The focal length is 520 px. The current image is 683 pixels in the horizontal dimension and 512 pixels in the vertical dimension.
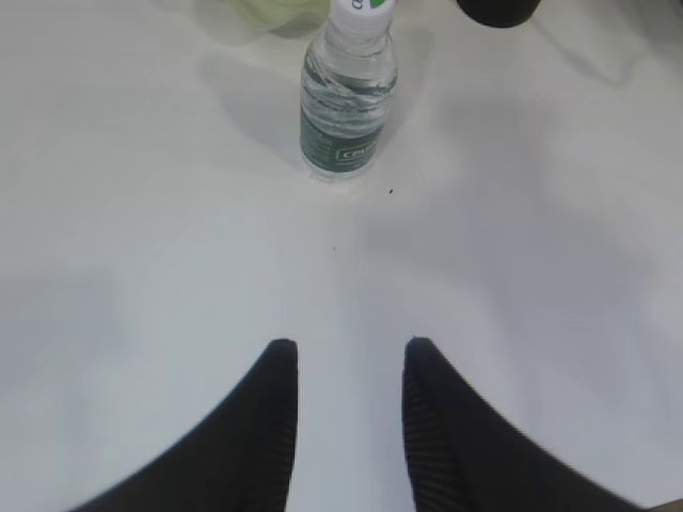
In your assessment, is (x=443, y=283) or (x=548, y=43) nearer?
(x=443, y=283)

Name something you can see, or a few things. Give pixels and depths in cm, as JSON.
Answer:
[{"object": "bottle", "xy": [347, 101], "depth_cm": 31.2}]

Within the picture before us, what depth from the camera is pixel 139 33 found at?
0.444 meters

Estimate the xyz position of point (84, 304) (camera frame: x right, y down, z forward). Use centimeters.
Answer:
(-18.2, 4.7, 37.5)

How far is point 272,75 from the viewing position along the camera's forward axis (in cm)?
44.2

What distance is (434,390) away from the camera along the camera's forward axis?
0.093 metres

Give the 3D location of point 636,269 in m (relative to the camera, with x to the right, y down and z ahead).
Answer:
(0.232, 0.024, 0.416)

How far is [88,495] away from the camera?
1.115 ft

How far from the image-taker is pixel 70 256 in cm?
38.4

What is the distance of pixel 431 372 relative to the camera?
10.0 centimetres

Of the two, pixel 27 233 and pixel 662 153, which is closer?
pixel 27 233

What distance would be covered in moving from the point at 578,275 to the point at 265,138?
27.0 cm

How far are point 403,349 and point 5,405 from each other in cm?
27.2

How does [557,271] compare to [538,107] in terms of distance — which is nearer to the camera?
[557,271]

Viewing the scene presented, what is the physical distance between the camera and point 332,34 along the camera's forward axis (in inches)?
10.94

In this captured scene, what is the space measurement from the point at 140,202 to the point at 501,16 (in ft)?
1.121

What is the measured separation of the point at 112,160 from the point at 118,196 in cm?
3.1

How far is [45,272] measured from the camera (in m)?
0.380
